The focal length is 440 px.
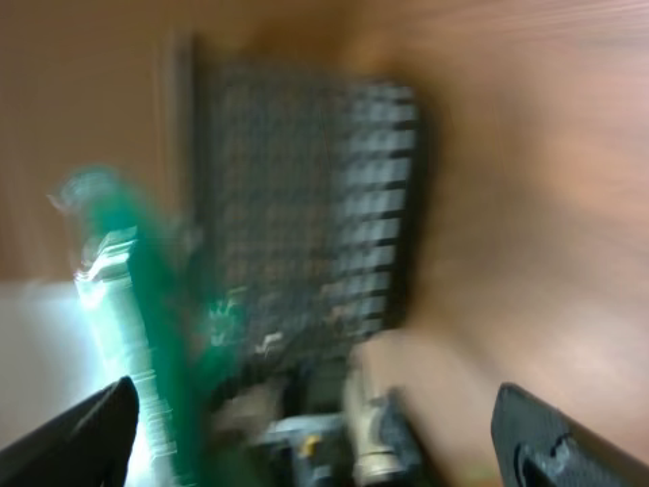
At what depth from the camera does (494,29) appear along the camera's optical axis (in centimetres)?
37.9

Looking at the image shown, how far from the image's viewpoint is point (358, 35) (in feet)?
2.174

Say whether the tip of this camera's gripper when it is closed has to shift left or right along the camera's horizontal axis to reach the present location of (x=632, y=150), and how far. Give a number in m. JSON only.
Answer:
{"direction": "right", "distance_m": 0.189}

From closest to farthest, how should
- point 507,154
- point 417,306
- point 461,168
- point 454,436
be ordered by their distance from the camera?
point 507,154
point 461,168
point 454,436
point 417,306

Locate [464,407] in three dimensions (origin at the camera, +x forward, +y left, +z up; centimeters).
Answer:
(45.2, -14.3, -16.9)

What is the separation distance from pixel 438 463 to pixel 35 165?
2.643 feet

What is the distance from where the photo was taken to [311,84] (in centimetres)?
44.5

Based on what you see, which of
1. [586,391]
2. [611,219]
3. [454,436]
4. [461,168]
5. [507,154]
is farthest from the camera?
[454,436]

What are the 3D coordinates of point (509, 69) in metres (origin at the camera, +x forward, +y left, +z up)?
(0.364, -0.152, 0.144)

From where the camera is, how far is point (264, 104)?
42.1 centimetres

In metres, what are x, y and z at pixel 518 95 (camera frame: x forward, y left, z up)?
(0.355, -0.156, 0.120)

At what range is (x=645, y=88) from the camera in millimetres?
258

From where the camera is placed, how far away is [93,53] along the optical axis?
0.731 m

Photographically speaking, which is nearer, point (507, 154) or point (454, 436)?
point (507, 154)

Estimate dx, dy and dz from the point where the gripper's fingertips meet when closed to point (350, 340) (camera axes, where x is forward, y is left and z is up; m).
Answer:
(0.496, -0.037, -0.095)

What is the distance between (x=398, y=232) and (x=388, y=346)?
180mm

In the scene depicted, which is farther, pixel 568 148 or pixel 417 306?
pixel 417 306

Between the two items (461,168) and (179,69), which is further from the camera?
(461,168)

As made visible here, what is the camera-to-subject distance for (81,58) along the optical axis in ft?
2.395

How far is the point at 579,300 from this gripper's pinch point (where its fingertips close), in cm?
28.1

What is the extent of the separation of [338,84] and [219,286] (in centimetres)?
25.1

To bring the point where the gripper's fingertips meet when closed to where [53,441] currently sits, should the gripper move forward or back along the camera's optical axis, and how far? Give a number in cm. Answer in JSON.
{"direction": "back", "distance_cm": 2.7}

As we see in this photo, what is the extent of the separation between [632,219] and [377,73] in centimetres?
41.7

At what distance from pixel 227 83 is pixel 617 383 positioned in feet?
1.273

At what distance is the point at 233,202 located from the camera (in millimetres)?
444

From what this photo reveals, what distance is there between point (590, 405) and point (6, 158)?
0.906 metres

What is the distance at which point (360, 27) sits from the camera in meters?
0.661
